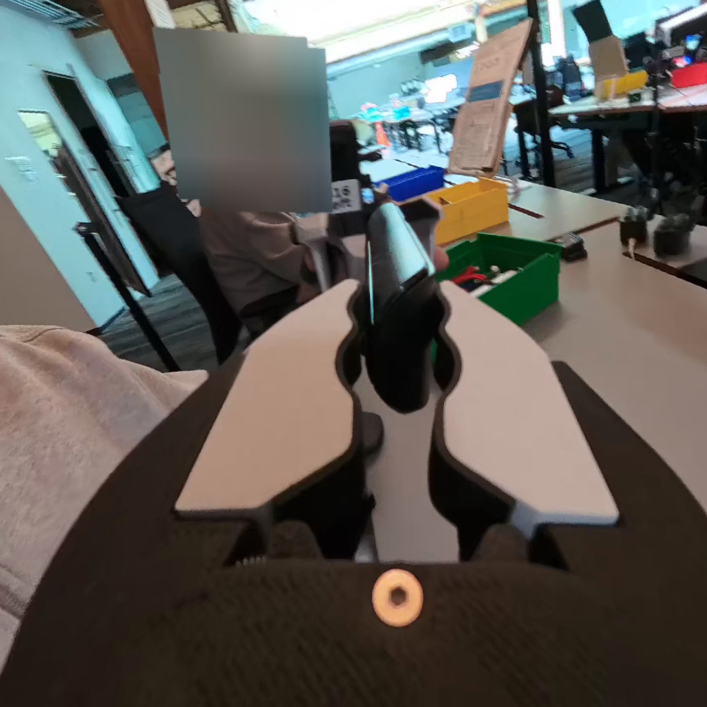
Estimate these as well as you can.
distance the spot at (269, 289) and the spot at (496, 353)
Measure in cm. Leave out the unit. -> 124.4
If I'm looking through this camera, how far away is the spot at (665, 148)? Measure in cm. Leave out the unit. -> 200.8
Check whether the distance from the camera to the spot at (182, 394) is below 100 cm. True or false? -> true
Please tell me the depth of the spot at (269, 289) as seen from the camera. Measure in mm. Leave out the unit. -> 1289
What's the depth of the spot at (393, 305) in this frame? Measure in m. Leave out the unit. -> 0.119
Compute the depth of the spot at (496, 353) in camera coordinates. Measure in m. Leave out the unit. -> 0.095
